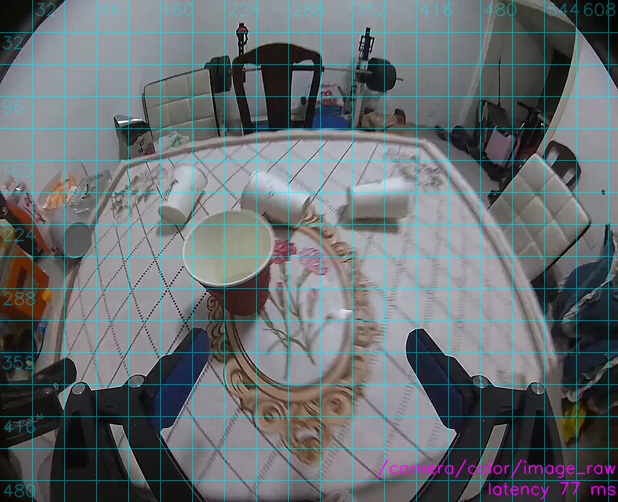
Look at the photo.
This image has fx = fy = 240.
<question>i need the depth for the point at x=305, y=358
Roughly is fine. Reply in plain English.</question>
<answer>The z-distance from the camera to the point at x=305, y=358 is 26 centimetres.</answer>
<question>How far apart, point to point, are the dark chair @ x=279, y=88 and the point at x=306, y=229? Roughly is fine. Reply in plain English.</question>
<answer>In the real scene, the dark chair @ x=279, y=88 and the point at x=306, y=229 are separated by 96 centimetres, point to point.</answer>
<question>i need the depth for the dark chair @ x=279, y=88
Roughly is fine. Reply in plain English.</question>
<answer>The depth of the dark chair @ x=279, y=88 is 91 centimetres.</answer>
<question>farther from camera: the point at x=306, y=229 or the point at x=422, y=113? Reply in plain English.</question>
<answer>Comparing the point at x=306, y=229 with the point at x=422, y=113, the object at greater depth is the point at x=422, y=113.</answer>
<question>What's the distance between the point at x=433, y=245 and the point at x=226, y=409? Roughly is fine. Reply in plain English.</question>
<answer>Measured point to point, the point at x=433, y=245 and the point at x=226, y=409 are 40 centimetres apart.</answer>
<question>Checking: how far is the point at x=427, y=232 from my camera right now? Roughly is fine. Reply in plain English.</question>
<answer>From the lens, the point at x=427, y=232 is about 38 centimetres away.</answer>
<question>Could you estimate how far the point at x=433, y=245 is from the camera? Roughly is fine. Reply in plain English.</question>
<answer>The distance from the camera to the point at x=433, y=245 comes out to 37 centimetres.</answer>
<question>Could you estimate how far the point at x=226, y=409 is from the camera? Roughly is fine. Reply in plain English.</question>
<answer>The range from the camera to the point at x=226, y=409 is 22 centimetres.</answer>
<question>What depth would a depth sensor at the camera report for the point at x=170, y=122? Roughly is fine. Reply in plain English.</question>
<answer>Looking through the camera, the point at x=170, y=122 is about 100 centimetres away.</answer>
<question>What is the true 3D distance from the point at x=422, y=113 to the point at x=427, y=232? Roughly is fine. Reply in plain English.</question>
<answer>The segment joining the point at x=422, y=113 and the point at x=427, y=232 has a length of 266 centimetres.</answer>
